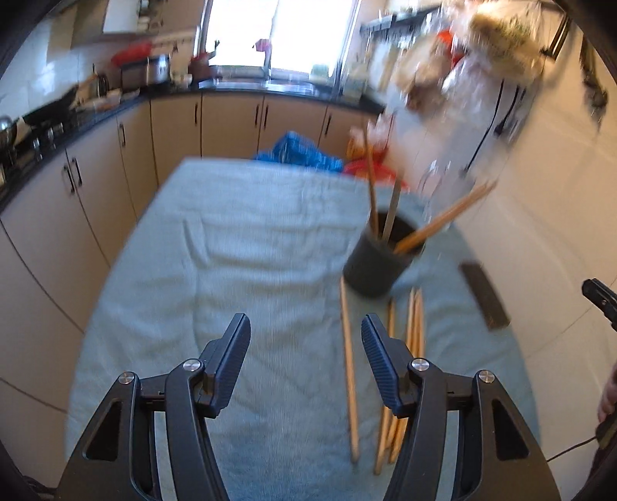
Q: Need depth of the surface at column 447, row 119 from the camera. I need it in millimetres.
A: 672 mm
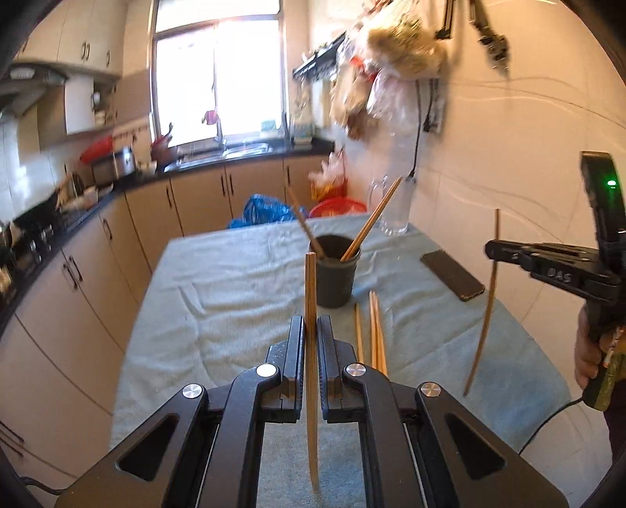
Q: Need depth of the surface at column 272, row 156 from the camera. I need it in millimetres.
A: 1374 mm
